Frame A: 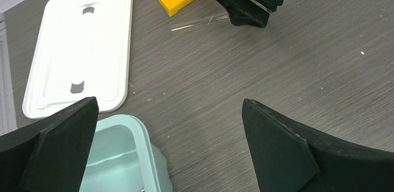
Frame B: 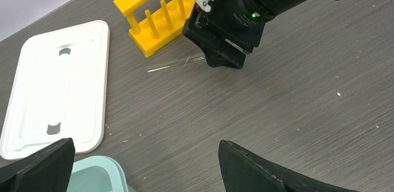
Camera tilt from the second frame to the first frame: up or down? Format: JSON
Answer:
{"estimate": "down"}
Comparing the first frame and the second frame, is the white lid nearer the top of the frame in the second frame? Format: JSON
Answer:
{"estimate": "no"}
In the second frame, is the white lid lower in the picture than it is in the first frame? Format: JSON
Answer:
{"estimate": "yes"}
